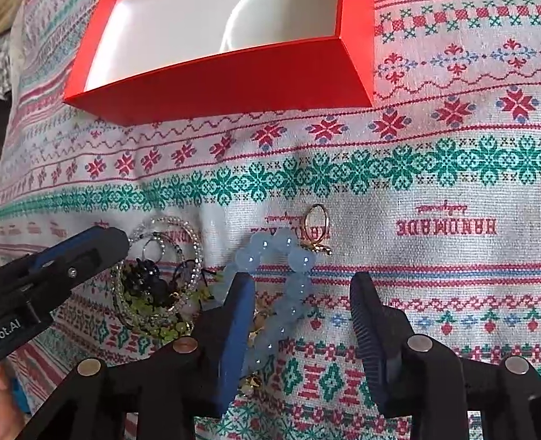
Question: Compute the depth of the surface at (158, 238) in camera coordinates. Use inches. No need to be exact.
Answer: Around 8 in

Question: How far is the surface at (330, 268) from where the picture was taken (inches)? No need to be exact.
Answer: Around 6 in

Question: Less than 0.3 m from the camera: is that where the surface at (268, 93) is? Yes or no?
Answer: Yes

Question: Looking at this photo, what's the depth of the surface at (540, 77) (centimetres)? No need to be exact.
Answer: Around 9 cm

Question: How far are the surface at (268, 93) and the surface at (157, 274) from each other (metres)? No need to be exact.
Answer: Around 0.12 m

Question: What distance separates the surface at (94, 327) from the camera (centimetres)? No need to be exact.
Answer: Around 21 cm

